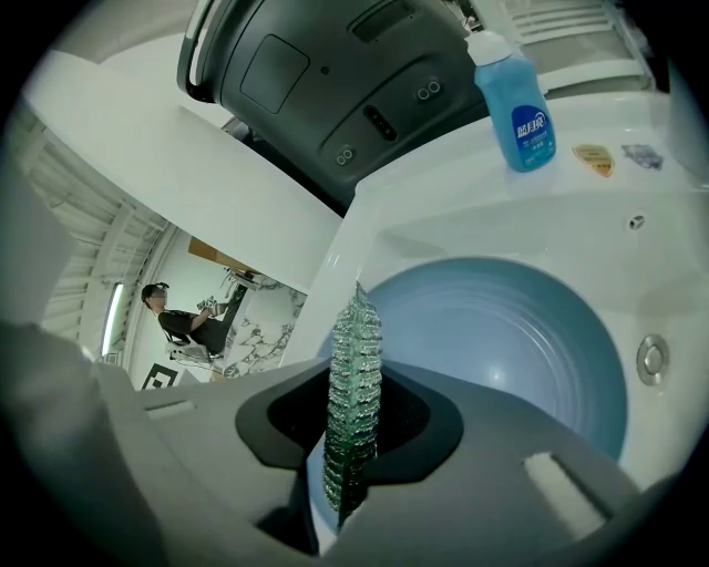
Q: Which is further off, pixel column 330, row 123 or pixel column 250, row 311? Use a full sentence.
A: Out of pixel column 330, row 123 and pixel column 250, row 311, the one further from the camera is pixel column 250, row 311.
Q: what depth is pixel column 244, row 168 at
Answer in inches. Use a full sentence.
A: The distance from the camera to pixel column 244, row 168 is 12.4 inches.
Q: How much distance lies between pixel column 244, row 168 and pixel column 253, row 138, point to point (inches)? Reply in plain English.
A: Straight-line distance, pixel column 244, row 168 to pixel column 253, row 138: 14.4 inches.
Q: Say the depth of pixel column 371, row 268. Answer in inches. Use a full sentence.
A: Pixel column 371, row 268 has a depth from the camera of 8.3 inches.
Q: Pixel column 253, row 138 or pixel column 284, row 372, farther from camera? Use a full sentence.
A: Measured from the camera, the farther of pixel column 253, row 138 and pixel column 284, row 372 is pixel column 253, row 138.
